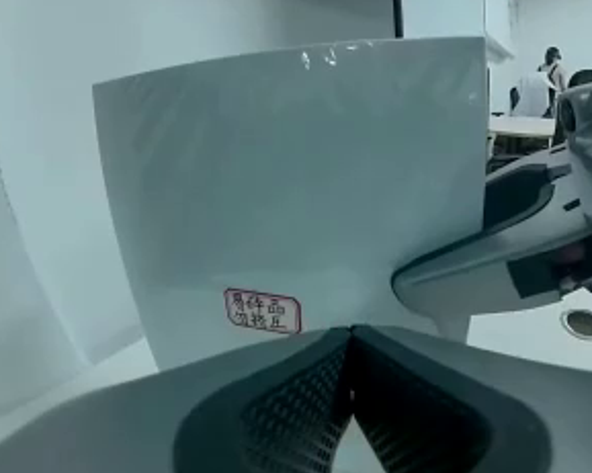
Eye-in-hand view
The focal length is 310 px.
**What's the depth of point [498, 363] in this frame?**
about 0.074m

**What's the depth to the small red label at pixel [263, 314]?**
about 0.183m

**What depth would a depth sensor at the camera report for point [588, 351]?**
about 0.277m

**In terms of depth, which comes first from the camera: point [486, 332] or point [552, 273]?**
point [552, 273]

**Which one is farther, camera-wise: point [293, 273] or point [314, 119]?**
point [293, 273]

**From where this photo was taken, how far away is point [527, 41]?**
about 3.018m

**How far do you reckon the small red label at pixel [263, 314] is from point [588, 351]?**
about 0.395m

